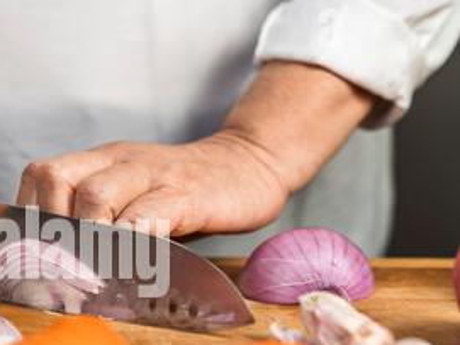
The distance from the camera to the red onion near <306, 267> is 3.9 ft.
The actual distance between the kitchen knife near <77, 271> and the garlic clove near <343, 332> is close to 0.6 ft.
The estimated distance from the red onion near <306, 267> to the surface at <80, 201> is 0.4 ft.
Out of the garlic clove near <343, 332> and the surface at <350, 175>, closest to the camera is the garlic clove near <343, 332>.
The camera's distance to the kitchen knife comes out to 3.9 ft.
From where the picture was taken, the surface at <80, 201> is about 4.0 ft away.
